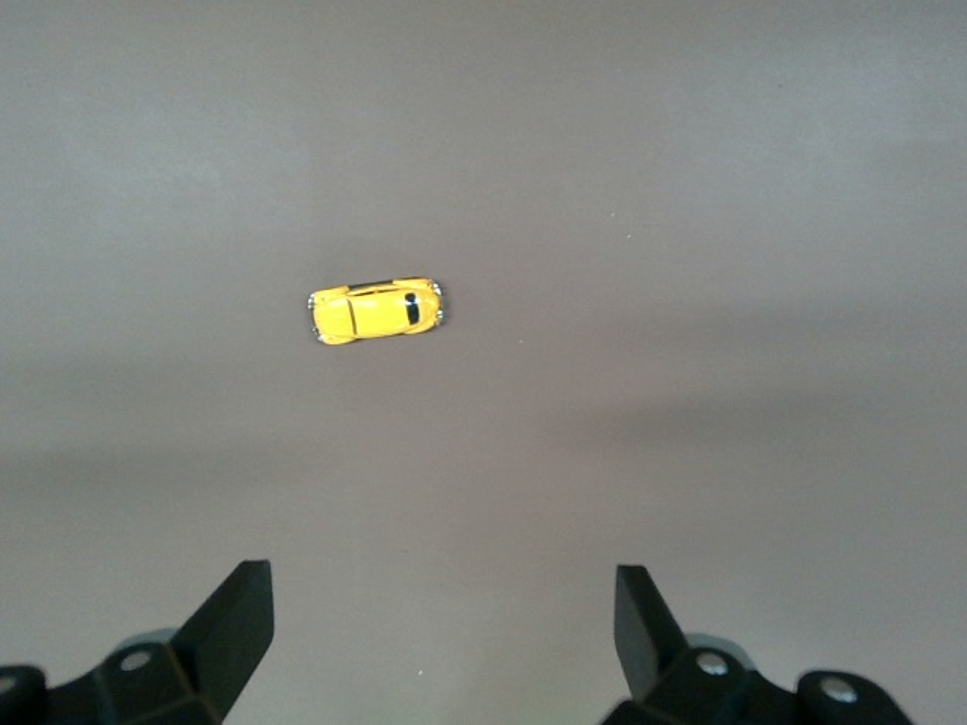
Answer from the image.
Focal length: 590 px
> What's the left-right separation from the fingertips to the yellow beetle car near [351, 313]?
9.7 cm left.
> How far must the jaws travel forward to reach the level of the yellow beetle car near [351, 313]?
32.6 cm.
> Is the yellow beetle car near [351, 313] higher or lower than the gripper's aim point in the wrist camera, and by what distance?
6.5 cm up.
